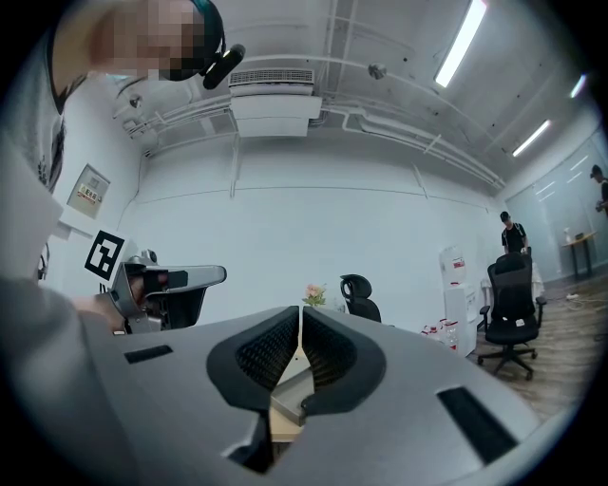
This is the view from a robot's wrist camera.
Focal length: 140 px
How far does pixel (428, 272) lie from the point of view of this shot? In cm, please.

132.1 centimeters.

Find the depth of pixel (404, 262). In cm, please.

134.7 centimeters.

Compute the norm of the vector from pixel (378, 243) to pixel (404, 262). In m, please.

0.369 meters.

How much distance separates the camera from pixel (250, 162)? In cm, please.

164.5 centimeters.

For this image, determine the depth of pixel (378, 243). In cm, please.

139.8 centimeters.

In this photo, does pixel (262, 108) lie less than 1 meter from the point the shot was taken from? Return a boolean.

False

